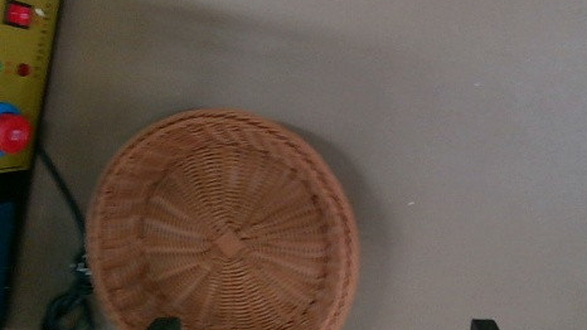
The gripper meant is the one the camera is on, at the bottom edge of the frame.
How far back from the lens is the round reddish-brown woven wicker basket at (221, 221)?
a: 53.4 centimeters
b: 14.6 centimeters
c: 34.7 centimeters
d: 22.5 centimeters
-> a: 53.4 centimeters
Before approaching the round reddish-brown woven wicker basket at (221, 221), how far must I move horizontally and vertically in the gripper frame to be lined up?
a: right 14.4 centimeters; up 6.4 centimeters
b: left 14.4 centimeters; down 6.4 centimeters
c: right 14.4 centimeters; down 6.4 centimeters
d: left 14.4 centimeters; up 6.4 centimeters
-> b: left 14.4 centimeters; down 6.4 centimeters
